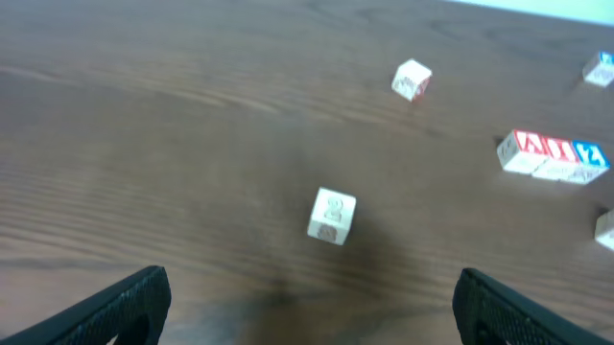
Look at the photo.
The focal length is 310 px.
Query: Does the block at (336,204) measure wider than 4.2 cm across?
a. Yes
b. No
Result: b
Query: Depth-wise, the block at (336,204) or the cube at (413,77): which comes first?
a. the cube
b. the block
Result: b
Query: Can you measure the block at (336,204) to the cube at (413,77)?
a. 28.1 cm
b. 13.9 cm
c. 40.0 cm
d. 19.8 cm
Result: d
